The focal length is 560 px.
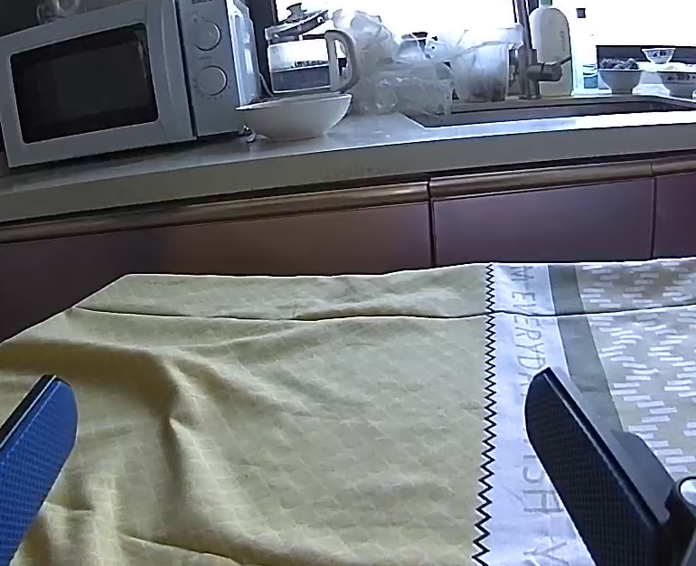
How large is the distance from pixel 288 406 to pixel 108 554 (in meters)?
0.141

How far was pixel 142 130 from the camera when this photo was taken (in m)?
0.836

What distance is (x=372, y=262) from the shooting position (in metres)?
0.730

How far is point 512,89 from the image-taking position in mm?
1131

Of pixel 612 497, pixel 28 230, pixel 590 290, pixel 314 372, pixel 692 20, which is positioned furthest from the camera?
pixel 692 20

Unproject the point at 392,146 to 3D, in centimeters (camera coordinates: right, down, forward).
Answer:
(5.7, -17.0, 67.8)

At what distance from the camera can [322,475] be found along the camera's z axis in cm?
26.4

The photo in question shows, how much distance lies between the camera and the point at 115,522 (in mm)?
230

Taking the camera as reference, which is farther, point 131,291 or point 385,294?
point 131,291

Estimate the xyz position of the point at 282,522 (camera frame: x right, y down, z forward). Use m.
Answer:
(-0.027, 0.108, 0.233)

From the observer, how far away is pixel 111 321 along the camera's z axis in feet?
1.449

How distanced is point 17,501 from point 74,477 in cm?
20.2

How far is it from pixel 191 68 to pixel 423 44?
56.7cm

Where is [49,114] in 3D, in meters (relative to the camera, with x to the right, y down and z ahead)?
(-0.520, -0.287, 0.836)

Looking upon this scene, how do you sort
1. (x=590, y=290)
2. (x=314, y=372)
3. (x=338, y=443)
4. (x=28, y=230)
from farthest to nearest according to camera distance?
(x=28, y=230) → (x=590, y=290) → (x=314, y=372) → (x=338, y=443)

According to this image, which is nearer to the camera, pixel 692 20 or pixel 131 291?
pixel 131 291

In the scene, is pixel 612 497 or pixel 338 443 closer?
pixel 612 497

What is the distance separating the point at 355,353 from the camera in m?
0.374

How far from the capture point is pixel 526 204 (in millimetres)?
708

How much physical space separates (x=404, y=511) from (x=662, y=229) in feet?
2.253

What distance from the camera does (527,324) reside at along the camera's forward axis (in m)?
0.384

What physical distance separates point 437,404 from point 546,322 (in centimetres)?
12.2

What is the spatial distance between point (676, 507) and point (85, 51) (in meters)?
0.966
